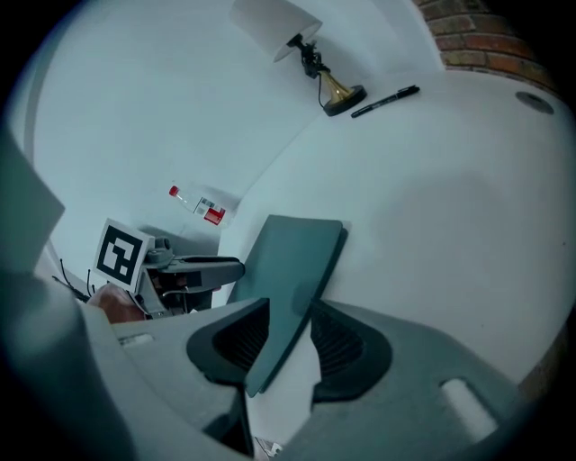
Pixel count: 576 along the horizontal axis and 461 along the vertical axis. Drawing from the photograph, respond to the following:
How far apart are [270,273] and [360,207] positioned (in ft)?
0.47

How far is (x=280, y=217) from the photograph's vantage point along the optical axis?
9.32 inches

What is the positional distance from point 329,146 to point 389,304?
0.890ft

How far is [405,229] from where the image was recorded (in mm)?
93

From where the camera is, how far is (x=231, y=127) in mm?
354

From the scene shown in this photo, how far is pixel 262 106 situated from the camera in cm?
33.5

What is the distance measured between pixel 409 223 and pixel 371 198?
49 millimetres

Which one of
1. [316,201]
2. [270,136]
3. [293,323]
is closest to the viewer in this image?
[293,323]

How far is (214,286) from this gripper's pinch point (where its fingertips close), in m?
0.10

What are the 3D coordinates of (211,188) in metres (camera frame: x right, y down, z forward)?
(-0.291, -0.159, 0.462)

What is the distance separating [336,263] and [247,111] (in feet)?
1.60

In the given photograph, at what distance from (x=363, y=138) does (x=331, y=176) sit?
0.287 ft

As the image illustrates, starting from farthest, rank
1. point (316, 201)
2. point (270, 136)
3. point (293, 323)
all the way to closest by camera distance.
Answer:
point (270, 136) > point (316, 201) > point (293, 323)

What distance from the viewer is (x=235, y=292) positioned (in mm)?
226

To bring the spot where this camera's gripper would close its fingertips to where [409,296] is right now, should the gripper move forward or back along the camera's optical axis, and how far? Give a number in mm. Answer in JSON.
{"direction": "back", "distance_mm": 35}

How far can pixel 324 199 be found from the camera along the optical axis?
0.18 meters

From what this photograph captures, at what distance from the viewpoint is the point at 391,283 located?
0.09m

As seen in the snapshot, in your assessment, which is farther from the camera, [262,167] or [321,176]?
[262,167]

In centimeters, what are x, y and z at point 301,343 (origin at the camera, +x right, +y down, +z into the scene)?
(1.3, 11.3, 11.3)

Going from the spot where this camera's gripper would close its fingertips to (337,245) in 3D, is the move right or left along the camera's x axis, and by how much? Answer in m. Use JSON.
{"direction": "right", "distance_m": 0.057}

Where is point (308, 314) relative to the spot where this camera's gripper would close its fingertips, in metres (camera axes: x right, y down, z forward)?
(0.026, 0.031, 0.016)

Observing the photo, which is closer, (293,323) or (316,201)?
(293,323)

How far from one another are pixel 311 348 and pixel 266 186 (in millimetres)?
364

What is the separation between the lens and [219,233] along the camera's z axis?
1.943 ft

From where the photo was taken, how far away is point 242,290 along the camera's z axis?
0.698 feet

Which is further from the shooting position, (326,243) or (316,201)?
(316,201)

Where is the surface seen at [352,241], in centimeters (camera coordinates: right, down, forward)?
(6.2, 1.1, 12.6)
